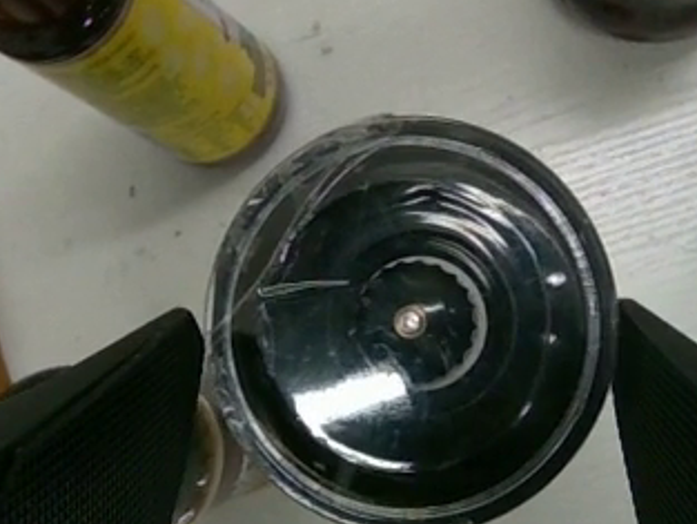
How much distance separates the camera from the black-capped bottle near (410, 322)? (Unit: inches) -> approx. 5.2 inches
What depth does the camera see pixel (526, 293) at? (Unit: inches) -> approx. 5.1 inches
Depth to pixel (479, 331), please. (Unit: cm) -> approx. 13.0 centimetres
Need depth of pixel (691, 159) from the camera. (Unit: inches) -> approx. 9.8 inches
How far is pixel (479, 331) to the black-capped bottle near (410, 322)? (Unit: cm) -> approx. 1.0 centimetres
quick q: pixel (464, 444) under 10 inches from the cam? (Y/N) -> Y
